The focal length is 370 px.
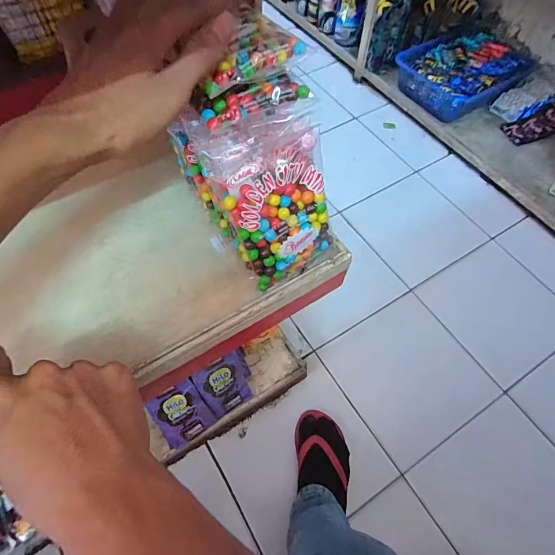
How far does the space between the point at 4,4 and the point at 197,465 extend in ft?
2.451

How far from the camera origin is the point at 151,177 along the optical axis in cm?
42.9

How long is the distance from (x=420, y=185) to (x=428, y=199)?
0.049 meters

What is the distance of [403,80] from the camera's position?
1.222 metres

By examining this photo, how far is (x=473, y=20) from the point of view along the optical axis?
48.29 inches

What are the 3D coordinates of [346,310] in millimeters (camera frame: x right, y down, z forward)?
(171, 83, 920)

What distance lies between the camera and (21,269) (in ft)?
1.201

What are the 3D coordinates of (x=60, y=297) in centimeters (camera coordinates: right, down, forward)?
(-21.0, 1.9, 35.4)

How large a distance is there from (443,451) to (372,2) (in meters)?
1.321

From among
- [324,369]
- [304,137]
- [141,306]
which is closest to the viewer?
[304,137]

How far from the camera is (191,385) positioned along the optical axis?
25.59 inches

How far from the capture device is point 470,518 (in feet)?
2.978

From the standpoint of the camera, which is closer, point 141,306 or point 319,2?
point 141,306

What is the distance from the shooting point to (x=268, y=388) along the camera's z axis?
74.0cm

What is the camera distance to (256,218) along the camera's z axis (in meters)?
0.291

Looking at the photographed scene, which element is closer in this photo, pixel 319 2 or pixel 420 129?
pixel 420 129

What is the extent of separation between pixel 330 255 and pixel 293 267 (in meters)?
0.046

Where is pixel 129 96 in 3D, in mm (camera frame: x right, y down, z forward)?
(-92, -112, 227)

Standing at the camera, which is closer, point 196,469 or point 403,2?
point 196,469

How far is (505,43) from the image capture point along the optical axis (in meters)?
1.203

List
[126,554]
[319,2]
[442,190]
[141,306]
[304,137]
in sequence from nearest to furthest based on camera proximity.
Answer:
1. [126,554]
2. [304,137]
3. [141,306]
4. [442,190]
5. [319,2]

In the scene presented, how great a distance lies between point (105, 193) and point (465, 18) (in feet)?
4.550

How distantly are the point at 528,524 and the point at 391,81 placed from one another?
50.93 inches
